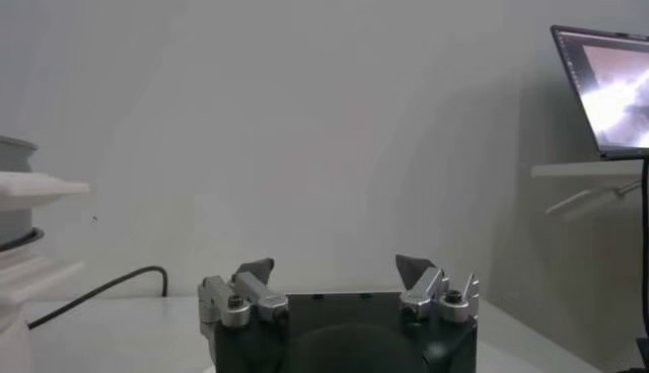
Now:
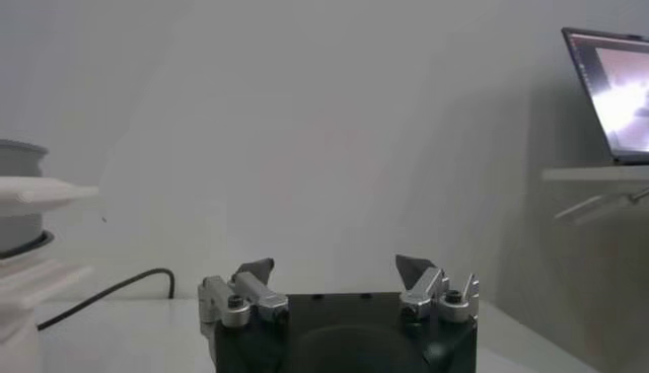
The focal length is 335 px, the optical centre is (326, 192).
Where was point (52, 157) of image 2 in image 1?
[42, 155]
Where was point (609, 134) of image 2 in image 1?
[597, 130]
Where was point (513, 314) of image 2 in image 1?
[504, 309]
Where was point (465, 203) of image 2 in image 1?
[457, 199]
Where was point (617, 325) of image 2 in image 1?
[604, 318]
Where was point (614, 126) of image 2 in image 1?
[601, 122]
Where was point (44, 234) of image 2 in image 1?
[33, 231]
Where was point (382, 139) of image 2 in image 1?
[375, 136]
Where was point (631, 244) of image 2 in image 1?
[618, 239]
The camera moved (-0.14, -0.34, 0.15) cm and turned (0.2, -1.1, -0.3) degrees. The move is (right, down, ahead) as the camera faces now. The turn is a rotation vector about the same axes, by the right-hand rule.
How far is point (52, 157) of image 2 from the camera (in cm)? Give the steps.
Same point in image 1: (42, 155)
Lens distortion: small
Corrected for the turn = (42, 155) rotated by (-0.2, 1.1, 0.3) degrees = (53, 155)
Disparity in y = 155 - 157 = -2 px, too small to triangulate
Depth ≈ 50.3 cm
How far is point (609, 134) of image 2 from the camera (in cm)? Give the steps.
Same point in image 1: (597, 130)
Lens distortion: small
Corrected for the turn = (597, 130) rotated by (-0.2, 1.1, 0.3) degrees = (608, 132)
Disparity in y = 132 - 134 = -2 px, too small to triangulate
Depth ≈ 49.3 cm
